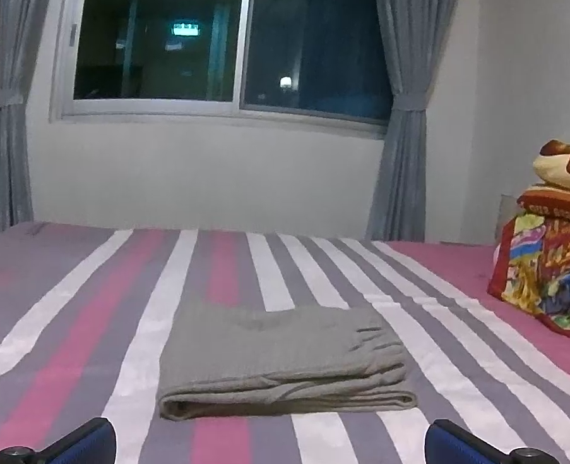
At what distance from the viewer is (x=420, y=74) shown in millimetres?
2277

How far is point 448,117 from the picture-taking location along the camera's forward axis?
2.406 meters

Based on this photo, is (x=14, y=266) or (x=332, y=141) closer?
(x=14, y=266)

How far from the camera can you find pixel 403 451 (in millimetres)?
494

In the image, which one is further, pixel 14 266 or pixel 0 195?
pixel 0 195

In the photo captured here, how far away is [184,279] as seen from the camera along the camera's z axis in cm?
108.3

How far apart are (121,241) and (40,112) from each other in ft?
3.689

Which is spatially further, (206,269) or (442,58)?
(442,58)

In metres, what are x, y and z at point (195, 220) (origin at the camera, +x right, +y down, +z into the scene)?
(-0.439, -0.059, 2.283)

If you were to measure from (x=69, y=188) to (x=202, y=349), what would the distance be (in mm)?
1736

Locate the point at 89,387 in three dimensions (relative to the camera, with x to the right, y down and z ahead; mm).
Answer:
(-271, 208, 581)

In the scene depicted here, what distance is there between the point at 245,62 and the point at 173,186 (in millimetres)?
720

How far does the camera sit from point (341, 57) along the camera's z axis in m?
2.328

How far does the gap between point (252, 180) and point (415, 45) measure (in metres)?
1.116

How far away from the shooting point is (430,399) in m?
0.617

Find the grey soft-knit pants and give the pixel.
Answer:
(282, 363)

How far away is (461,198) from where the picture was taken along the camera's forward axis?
249.2 centimetres

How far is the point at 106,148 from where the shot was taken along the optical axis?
2.146 meters
